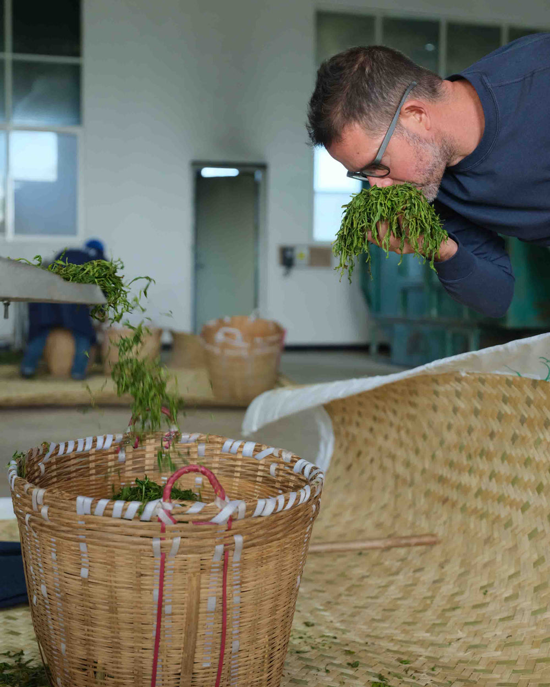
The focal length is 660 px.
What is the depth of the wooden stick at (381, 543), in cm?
169.5
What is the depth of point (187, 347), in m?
5.277
